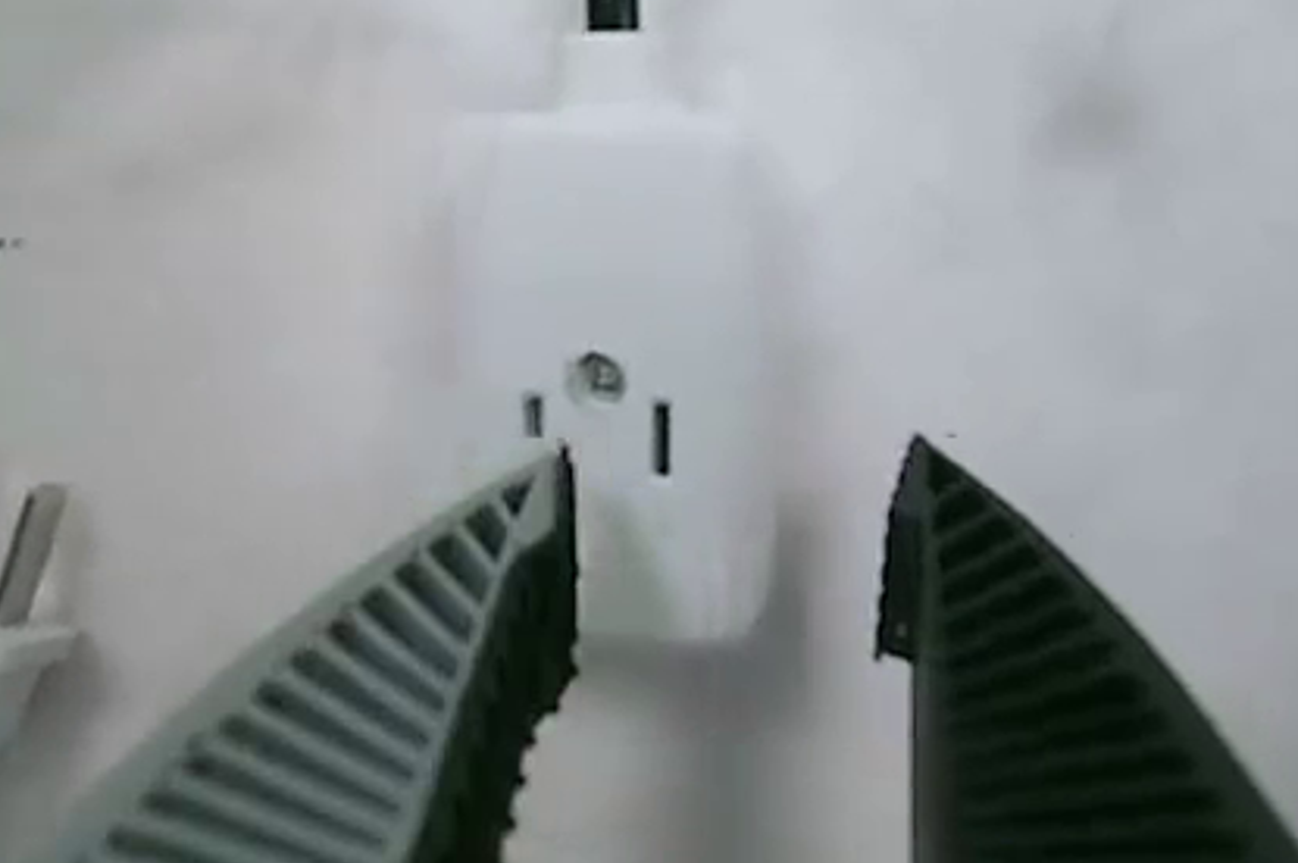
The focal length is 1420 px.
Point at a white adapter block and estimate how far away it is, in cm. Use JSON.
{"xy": [611, 333], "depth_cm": 13.1}
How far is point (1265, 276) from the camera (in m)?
0.12
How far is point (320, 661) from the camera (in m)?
0.10
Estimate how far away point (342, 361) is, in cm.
13.7
